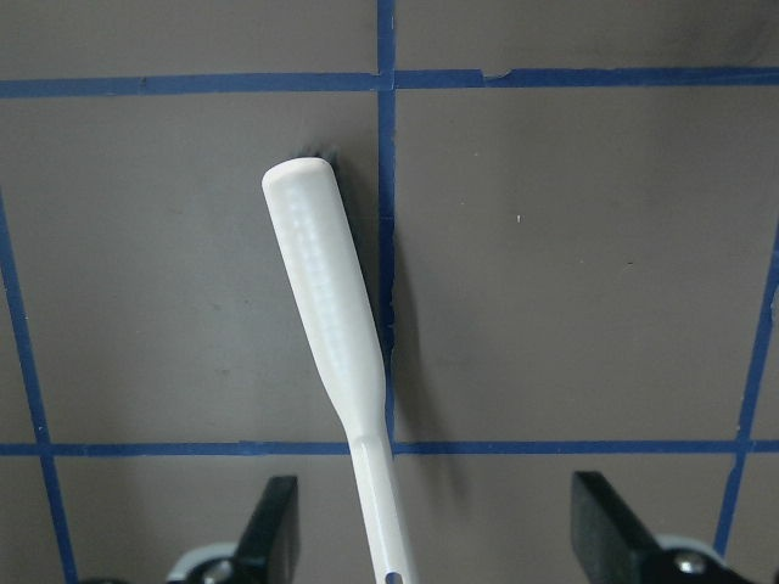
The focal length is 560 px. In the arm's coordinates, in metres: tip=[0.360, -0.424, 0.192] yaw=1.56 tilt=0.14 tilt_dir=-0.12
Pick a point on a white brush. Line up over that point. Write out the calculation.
White brush: at (301, 187)
Spot straight below the gripper: (416, 308)
Offset right in the image: about -0.058 m
Offset up in the image: about 0.081 m
Image right, in the arm's axes = (cos(yaw), sin(yaw)) = (cos(1.56), sin(1.56)) = (0.011, 1.000)
Image up, in the arm's axes = (-sin(yaw), cos(yaw)) = (-1.000, 0.011)
Move = offset right * image right + offset up * image up = -0.058 * (0.011, 1.000) + 0.081 * (-1.000, 0.011) = (-0.082, -0.057) m
New position = tip + move = (0.360, -0.424) + (-0.082, -0.057) = (0.278, -0.481) m
Distance to move = sqrt((-0.082)^2 + (-0.057)^2) = 0.100 m
Already lined up (within 0.02 m)? 0.100 >= 0.02, so no
